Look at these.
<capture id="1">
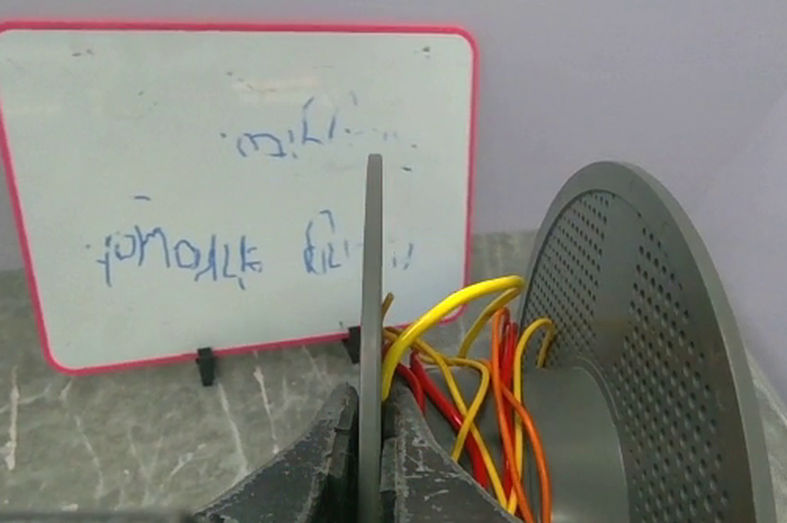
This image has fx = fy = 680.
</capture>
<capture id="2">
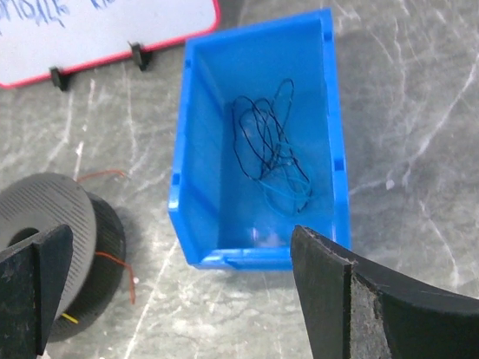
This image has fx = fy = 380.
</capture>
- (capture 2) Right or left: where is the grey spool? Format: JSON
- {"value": "left"}
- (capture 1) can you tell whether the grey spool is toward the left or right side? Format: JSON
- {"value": "right"}
